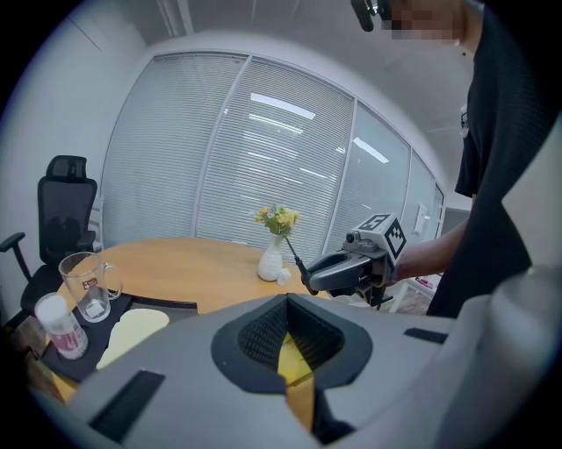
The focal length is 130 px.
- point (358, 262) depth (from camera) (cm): 18.0
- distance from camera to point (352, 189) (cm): 113.4
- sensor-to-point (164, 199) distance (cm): 80.0
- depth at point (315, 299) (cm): 9.6
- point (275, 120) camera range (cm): 88.0
